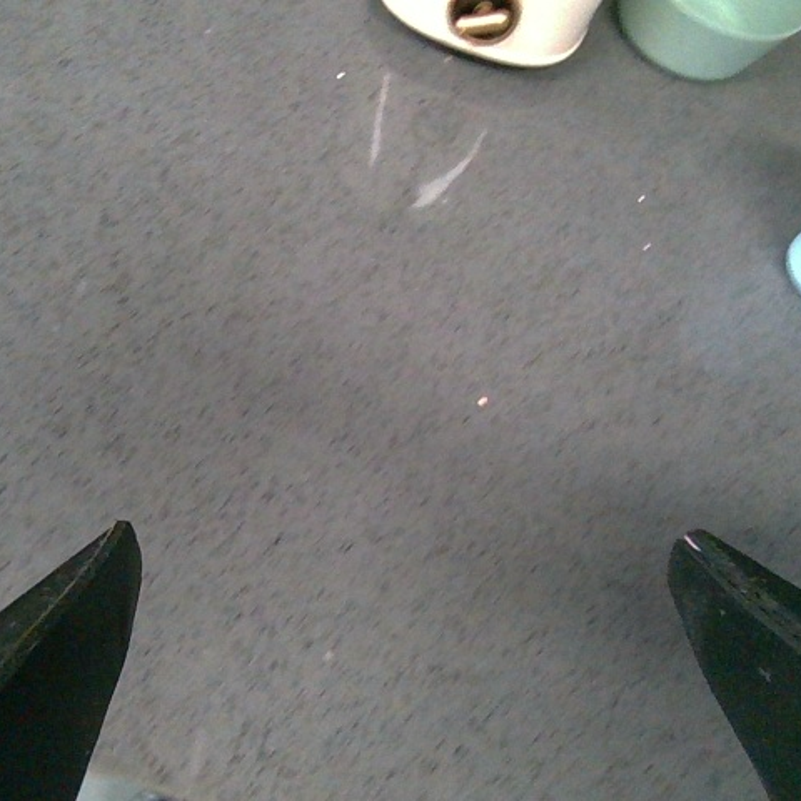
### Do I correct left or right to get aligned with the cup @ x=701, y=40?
Confirmed: right.

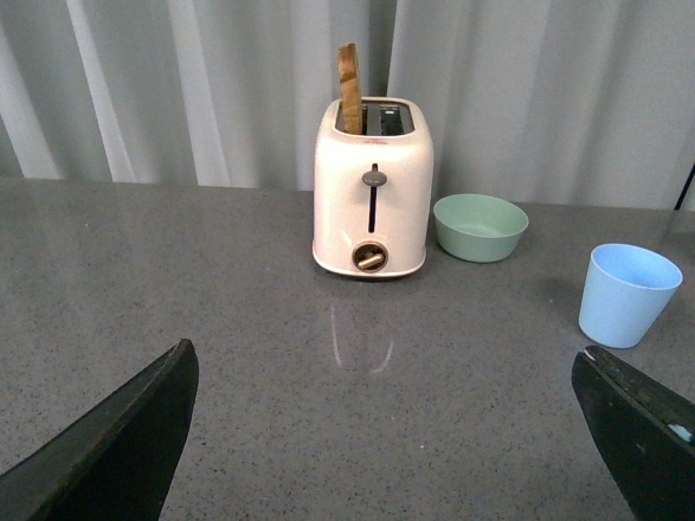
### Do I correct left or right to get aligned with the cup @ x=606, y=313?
Confirmed: right.

